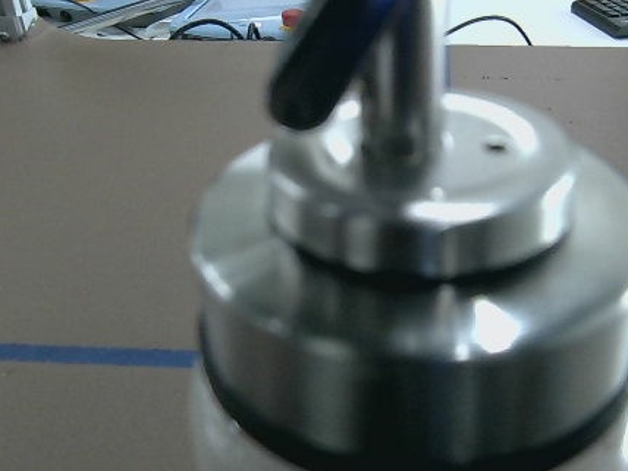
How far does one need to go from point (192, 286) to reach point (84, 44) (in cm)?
38.7

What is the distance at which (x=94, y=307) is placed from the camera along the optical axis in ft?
1.056

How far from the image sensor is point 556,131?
0.075 m

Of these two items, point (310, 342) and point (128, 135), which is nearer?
point (310, 342)

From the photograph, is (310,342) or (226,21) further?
(226,21)

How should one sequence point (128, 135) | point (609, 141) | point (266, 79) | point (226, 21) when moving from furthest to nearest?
point (226, 21)
point (266, 79)
point (128, 135)
point (609, 141)

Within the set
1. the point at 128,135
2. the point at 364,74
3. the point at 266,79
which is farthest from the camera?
the point at 266,79

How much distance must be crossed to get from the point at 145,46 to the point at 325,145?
591 mm

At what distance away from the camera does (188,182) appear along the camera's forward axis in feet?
1.360

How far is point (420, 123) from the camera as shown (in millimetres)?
67

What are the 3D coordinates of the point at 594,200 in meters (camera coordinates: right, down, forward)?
(0.042, -0.005, 0.099)

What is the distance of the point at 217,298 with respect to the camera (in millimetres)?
72

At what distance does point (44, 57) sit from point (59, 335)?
37.4 cm

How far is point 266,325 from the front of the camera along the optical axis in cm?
6.9

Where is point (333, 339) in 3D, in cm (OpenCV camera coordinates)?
(0.2, 1.0, 6.7)

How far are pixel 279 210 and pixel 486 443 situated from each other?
0.032m

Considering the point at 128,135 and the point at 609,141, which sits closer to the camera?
the point at 609,141

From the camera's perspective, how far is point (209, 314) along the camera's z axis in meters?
0.075

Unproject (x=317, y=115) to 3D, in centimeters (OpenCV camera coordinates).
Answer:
(0.0, -1.1, 6.3)

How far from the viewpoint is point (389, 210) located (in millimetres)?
65

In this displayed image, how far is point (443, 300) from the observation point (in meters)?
0.068

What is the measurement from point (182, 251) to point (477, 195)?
0.990ft

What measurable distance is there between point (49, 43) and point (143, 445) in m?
0.474
